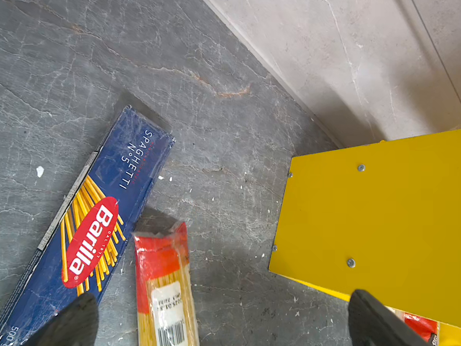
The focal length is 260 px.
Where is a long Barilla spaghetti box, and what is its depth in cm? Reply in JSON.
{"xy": [82, 245], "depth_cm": 24.6}
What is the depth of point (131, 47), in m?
0.338
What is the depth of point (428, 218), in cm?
29.0
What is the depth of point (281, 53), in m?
0.485
